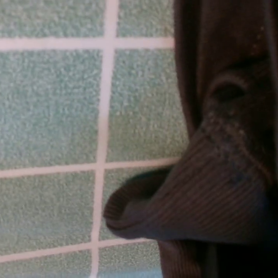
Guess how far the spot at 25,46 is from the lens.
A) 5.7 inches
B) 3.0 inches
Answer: B
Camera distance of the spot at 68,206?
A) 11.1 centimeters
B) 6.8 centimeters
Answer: A
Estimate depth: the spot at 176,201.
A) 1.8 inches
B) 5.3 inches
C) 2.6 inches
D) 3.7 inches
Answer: D
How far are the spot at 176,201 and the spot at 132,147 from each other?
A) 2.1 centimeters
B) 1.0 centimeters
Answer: A
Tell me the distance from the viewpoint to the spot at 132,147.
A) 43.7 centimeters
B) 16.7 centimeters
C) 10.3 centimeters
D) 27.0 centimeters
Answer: C
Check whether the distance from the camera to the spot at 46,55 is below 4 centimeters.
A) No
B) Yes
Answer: A
